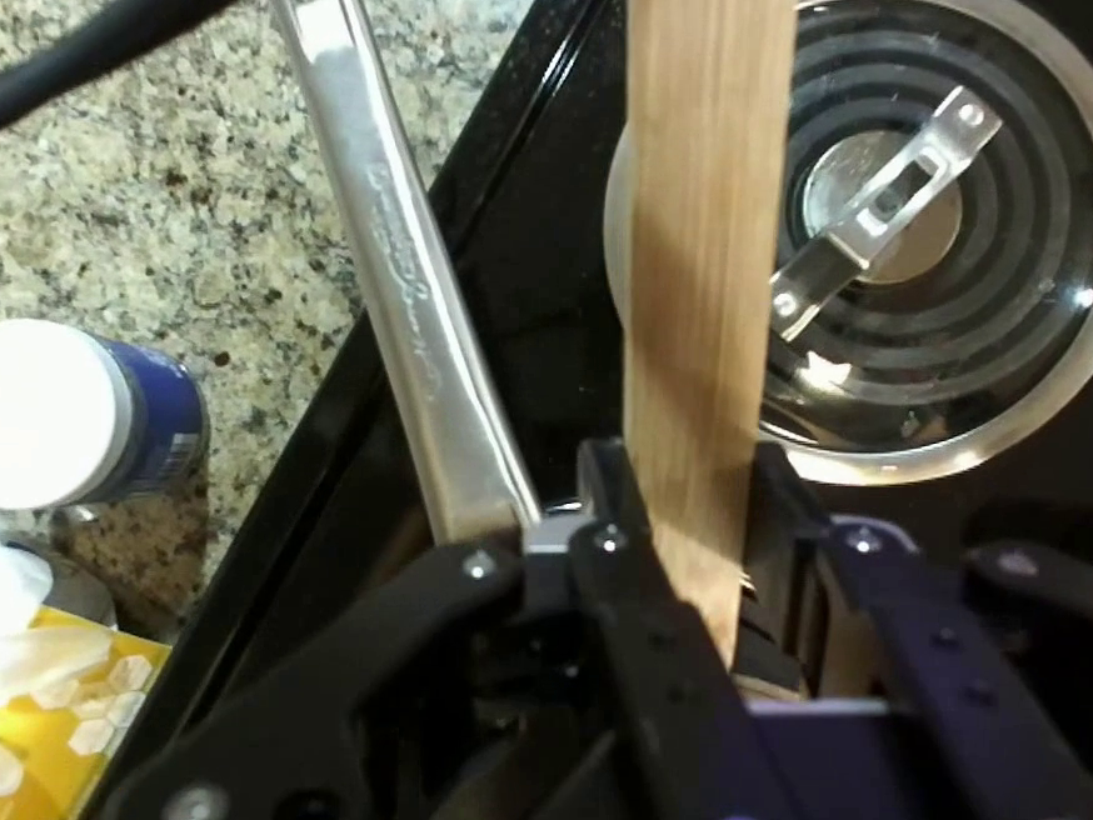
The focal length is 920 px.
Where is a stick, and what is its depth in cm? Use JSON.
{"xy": [710, 13], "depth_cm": 12.5}
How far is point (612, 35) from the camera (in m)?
0.335
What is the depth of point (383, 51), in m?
0.395
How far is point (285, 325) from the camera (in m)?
0.394
